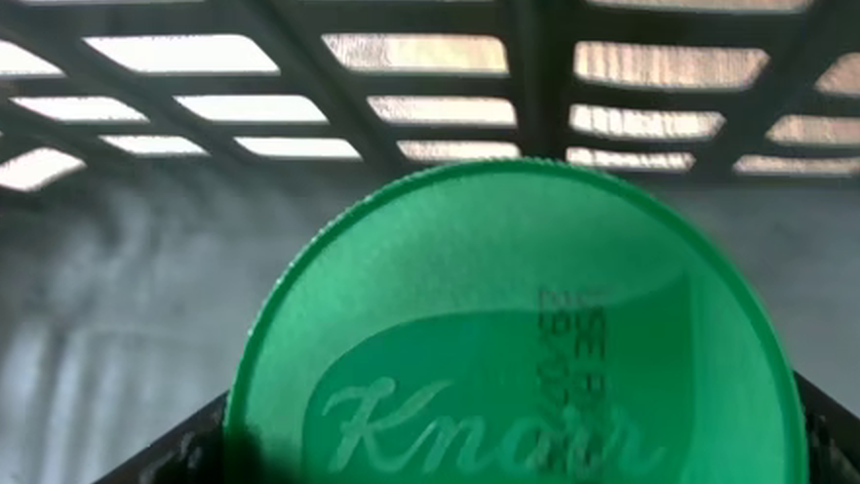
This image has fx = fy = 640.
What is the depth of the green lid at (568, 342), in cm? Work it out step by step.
True size ≈ 5.8 cm
Endpoints: (248, 342), (777, 342)
Size in pixels = 777 - 248 = 529 px
Depth = focal length * true size / size in pixels = 640 * 5.8 / 529 = 7.0 cm
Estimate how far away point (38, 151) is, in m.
0.137
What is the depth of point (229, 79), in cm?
10.3
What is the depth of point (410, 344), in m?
0.068
